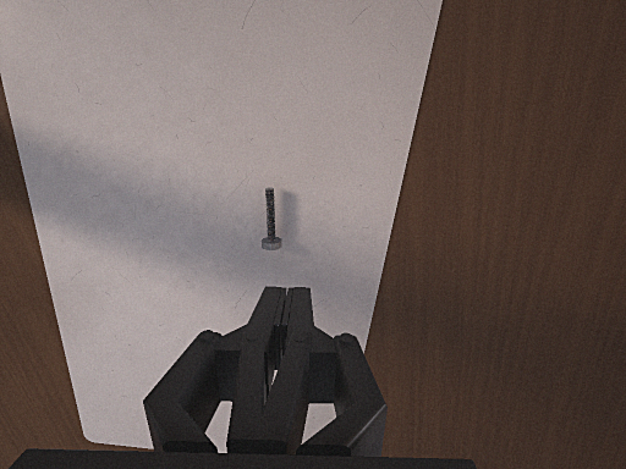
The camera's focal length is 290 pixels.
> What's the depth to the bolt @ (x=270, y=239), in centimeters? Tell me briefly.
Maybe 27.2 cm.
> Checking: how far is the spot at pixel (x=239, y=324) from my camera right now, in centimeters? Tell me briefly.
Somewhere near 32.2 cm.
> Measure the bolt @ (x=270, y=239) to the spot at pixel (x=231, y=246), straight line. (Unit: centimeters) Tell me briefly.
Best guess: 4.5 cm.
